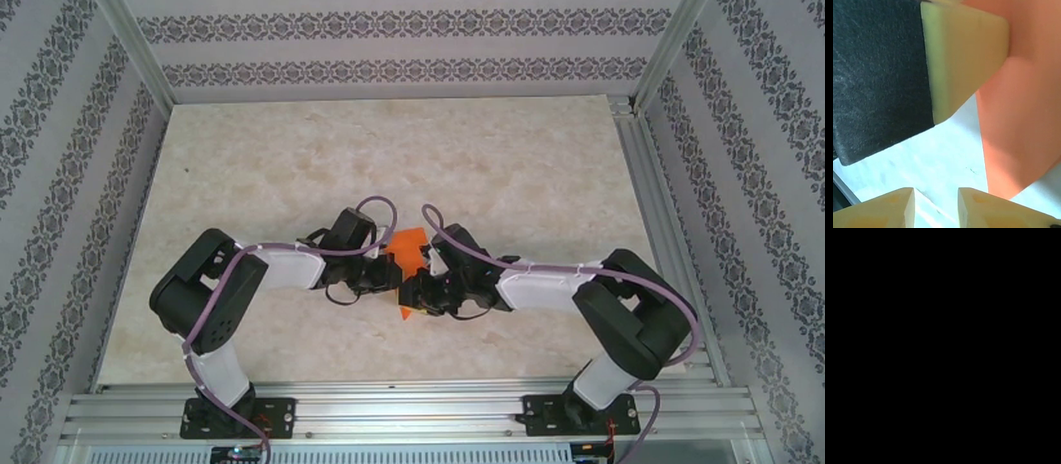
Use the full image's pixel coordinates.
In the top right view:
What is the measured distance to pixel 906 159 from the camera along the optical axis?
172 millimetres

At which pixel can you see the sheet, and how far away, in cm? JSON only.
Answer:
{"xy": [1047, 78], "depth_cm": 8.6}

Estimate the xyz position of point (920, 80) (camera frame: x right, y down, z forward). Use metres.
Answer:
(-0.008, -0.010, 0.071)

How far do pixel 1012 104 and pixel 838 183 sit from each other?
11.56 inches

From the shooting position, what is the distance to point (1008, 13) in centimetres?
8.9

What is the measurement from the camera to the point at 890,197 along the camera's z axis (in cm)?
8.1

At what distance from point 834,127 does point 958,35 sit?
45mm

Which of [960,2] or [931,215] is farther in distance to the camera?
[931,215]

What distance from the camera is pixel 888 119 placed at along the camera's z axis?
0.233ft

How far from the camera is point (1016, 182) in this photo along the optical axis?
109mm

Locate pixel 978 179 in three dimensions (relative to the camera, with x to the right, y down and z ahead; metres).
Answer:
(0.016, 0.033, 0.127)

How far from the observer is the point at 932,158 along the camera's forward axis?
150 millimetres

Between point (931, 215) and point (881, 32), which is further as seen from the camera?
point (931, 215)

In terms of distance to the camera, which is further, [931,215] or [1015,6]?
[931,215]

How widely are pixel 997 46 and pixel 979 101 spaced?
0.030m

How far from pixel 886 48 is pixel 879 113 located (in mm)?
18

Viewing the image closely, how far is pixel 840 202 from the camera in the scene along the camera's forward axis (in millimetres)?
308

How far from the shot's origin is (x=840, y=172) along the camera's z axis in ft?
0.984
